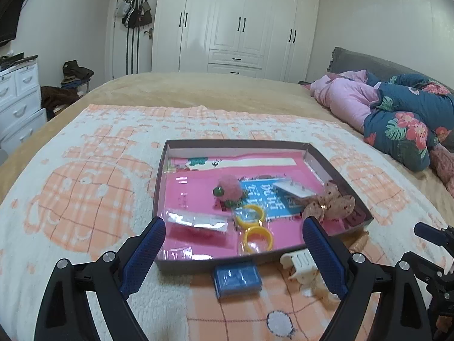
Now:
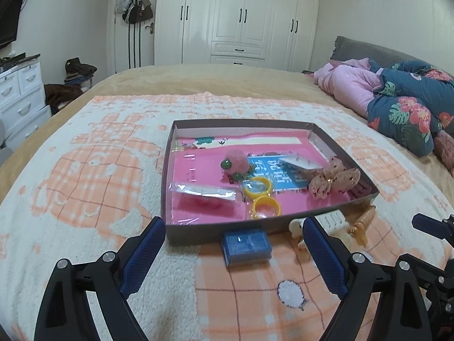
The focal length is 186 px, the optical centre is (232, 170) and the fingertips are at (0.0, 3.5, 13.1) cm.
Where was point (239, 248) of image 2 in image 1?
[230, 282]
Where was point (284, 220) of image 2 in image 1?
[275, 254]
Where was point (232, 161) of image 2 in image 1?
[225, 188]
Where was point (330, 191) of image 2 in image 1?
[323, 219]
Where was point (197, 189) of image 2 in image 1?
[188, 218]
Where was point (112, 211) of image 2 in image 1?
[104, 235]
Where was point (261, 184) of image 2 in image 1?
[253, 211]
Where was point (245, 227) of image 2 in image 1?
[236, 262]
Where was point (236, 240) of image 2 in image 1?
[227, 274]
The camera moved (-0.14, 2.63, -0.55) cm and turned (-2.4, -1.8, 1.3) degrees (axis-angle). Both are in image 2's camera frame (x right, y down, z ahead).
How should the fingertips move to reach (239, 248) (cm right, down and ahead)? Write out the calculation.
In image 1: (230, 282)
Lens distortion: too large to triangulate
Estimated depth ≈ 15.7 cm
Right of the camera ≈ 0.6 cm
Down from the camera ≈ 7.0 cm
From the fingertips = (right, down, depth) − fingertips = (0.6, 7.0, 15.7) − (0.0, 3.5, 13.1) = (0.6, 3.5, 2.6) cm
Would the fingertips close on that exact spot? no
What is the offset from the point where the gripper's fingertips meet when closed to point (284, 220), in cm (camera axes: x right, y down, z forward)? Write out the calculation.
In image 1: (275, 254)
Lens distortion: too large to triangulate
Estimated depth ≈ 18.2 cm
Right of the camera ≈ 5.4 cm
Down from the camera ≈ 5.2 cm
From the fingertips = (right, down, depth) − fingertips = (5.4, 5.2, 18.2) − (0.0, 3.5, 13.1) = (5.4, 1.7, 5.1) cm
Would the fingertips close on that exact spot? no
